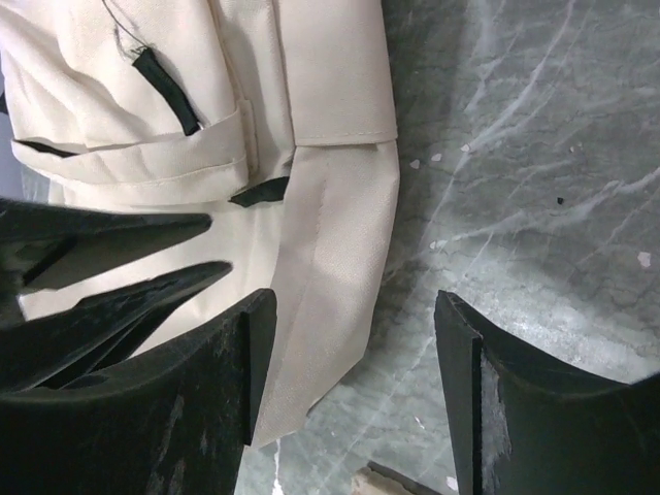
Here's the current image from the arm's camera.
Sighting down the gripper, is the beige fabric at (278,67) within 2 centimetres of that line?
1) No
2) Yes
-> 1
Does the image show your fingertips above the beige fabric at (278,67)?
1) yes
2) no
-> 2
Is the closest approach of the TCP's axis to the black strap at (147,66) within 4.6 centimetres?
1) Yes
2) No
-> 2
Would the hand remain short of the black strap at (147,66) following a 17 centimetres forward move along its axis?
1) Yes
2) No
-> 2
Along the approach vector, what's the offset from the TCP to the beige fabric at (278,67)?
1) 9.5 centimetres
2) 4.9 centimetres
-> 1
